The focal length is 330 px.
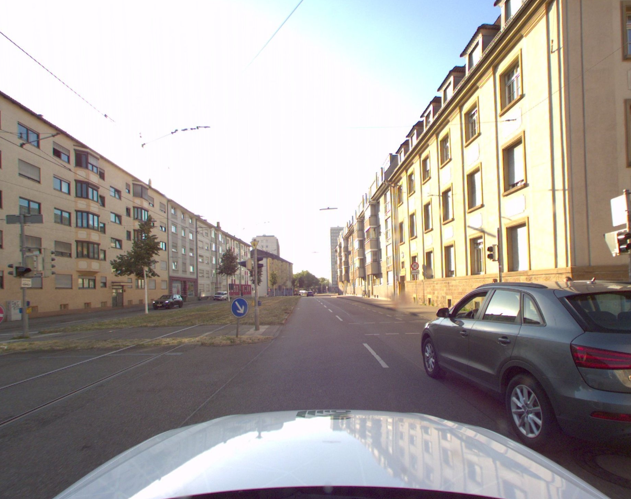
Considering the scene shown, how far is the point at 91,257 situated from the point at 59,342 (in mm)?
24973

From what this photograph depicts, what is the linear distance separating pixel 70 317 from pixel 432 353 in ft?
99.6

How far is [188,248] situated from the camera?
192 feet

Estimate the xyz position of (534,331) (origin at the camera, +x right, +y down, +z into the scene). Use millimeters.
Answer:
(2064, 764, 3050)

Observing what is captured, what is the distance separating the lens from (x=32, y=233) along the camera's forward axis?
2631cm

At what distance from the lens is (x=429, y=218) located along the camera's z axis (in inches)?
950

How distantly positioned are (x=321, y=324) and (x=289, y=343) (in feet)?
17.0

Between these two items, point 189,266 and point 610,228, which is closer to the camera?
point 610,228

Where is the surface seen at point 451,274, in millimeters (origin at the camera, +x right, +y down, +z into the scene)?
(8341, 1538, 20353)

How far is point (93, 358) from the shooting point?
7.77 m

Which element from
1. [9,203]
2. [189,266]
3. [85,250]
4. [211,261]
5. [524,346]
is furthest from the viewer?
[211,261]

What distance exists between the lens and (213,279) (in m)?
70.2

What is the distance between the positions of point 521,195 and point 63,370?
15852 millimetres

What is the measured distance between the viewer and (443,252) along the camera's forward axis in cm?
2125

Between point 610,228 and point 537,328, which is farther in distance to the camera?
point 610,228

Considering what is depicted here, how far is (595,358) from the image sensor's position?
7.82ft

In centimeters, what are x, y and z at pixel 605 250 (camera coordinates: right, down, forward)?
(955, 5, 1095)

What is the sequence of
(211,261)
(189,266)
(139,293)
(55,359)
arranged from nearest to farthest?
(55,359) < (139,293) < (189,266) < (211,261)

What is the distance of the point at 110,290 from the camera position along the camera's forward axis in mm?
35422

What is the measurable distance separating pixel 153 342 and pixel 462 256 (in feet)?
51.9

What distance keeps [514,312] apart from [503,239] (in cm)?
1270

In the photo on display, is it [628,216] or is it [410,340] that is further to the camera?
[628,216]

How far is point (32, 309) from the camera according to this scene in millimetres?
25497
